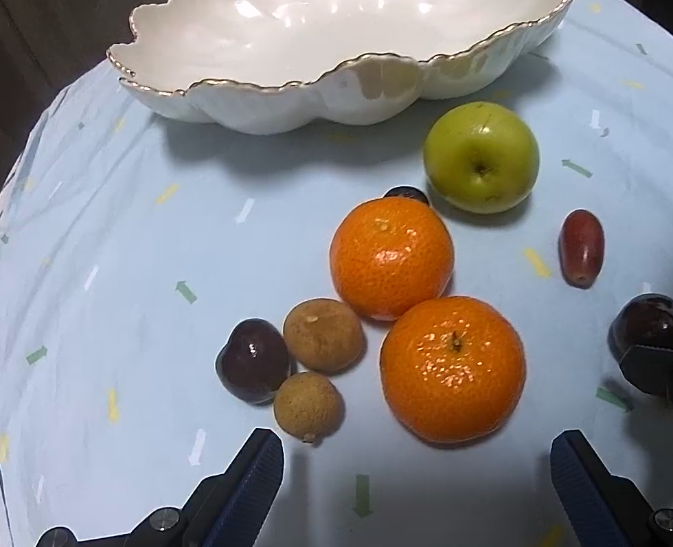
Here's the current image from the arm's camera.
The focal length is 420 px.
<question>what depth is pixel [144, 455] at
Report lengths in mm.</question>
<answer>151mm</answer>
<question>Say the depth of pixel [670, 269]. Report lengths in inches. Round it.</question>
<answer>6in</answer>
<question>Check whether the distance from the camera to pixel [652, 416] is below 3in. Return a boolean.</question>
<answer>False</answer>
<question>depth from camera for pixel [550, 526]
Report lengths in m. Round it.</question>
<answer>0.11m</answer>
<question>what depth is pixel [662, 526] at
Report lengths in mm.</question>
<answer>51mm</answer>
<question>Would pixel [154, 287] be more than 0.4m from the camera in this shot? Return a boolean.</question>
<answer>False</answer>
